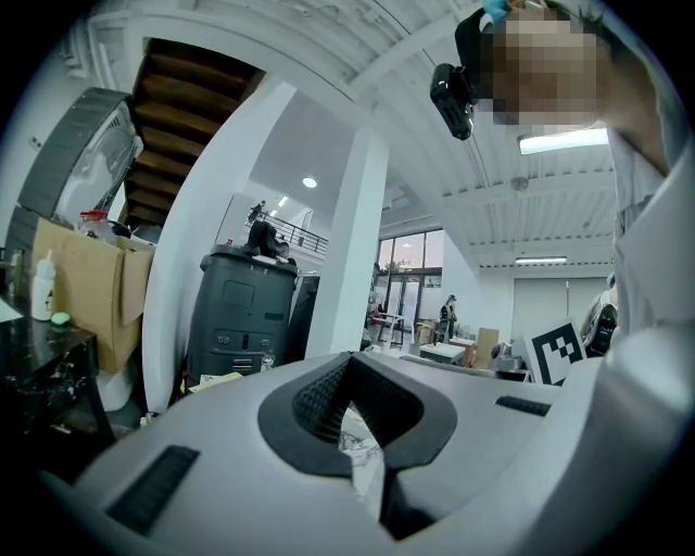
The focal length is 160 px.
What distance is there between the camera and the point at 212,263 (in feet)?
2.356

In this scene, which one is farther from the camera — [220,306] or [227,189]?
[227,189]

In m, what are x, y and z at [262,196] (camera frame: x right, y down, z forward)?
(-3.334, -3.045, 5.548)

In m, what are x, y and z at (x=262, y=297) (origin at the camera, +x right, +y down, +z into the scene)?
(-0.486, 0.126, 0.855)

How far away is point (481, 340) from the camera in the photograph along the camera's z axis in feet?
13.038

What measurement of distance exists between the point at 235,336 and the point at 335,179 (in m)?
6.305

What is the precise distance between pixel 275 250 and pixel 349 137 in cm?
468.0

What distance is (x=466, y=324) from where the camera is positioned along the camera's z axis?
455.6cm

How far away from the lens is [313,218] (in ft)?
23.809

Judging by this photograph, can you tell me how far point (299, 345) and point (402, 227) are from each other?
6.905 meters

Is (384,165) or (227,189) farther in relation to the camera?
(227,189)

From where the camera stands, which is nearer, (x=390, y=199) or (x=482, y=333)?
(x=482, y=333)

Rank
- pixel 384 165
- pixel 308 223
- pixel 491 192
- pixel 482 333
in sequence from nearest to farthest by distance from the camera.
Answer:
pixel 384 165 → pixel 491 192 → pixel 482 333 → pixel 308 223

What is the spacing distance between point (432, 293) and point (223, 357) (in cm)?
641.3

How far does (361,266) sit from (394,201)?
5.959 metres

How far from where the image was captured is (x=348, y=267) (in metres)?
0.853

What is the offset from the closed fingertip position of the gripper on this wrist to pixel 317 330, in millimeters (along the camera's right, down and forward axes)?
(-185, 266, 787)

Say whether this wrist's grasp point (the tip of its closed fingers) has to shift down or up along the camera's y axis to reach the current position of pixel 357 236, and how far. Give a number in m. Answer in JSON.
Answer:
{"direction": "up", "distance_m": 0.270}

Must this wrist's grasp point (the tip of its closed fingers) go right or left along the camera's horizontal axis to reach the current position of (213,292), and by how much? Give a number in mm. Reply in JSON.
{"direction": "left", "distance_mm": 701}

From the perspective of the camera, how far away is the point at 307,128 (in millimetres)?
3642

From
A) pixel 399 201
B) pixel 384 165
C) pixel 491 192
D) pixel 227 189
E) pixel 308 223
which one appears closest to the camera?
pixel 384 165

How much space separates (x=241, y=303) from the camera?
77.4 centimetres

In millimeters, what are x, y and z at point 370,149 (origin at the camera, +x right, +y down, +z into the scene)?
(160, -907, 1009)

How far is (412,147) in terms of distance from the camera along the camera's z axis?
1.463m

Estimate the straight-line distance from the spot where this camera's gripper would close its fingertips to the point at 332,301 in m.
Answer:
0.750

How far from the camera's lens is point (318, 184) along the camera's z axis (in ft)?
19.526

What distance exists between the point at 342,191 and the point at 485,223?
2991mm
